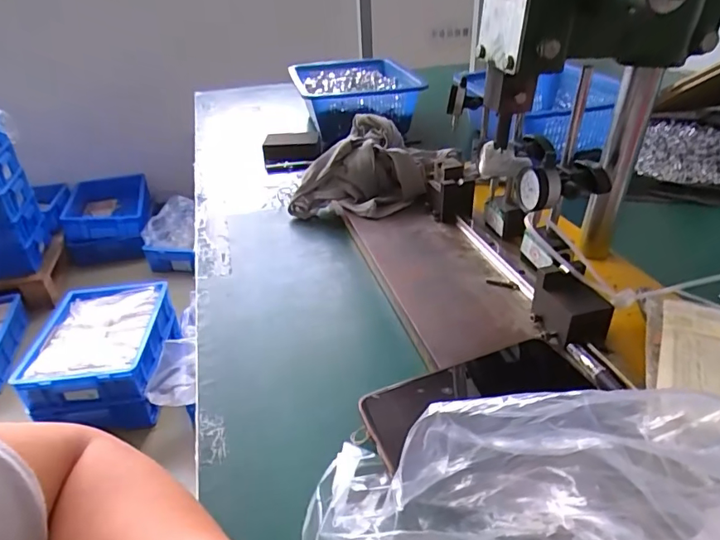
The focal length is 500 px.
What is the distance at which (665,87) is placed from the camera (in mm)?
795

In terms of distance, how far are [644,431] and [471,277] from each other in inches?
10.40

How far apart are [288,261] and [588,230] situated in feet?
1.079

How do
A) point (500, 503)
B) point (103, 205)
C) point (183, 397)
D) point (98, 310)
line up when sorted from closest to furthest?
point (500, 503)
point (183, 397)
point (98, 310)
point (103, 205)

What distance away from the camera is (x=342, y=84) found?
3.288 ft

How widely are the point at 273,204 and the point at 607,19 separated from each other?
508mm

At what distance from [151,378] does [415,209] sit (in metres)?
0.979

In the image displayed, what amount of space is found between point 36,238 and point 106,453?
2175 millimetres

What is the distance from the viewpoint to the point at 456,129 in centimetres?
68.8

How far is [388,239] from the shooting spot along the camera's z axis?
0.580m

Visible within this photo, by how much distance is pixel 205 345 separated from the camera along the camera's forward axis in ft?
1.522

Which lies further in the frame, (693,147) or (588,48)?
(693,147)

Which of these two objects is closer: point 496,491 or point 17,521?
point 17,521

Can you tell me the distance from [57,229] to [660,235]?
233.7 cm

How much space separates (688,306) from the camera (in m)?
0.401

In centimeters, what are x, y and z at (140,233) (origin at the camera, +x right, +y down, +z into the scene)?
(-93.5, -15.4, 213.5)

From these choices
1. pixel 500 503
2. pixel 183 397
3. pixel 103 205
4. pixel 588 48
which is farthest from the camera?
pixel 103 205

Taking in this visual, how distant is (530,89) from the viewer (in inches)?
15.77

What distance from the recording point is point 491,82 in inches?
16.47

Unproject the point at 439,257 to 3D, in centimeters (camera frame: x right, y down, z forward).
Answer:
(8.6, -1.3, 54.0)

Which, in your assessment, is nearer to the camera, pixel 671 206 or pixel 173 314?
pixel 671 206

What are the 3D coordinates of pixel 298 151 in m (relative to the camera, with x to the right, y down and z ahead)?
(-0.110, -0.214, 0.902)

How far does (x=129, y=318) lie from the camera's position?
1.465m
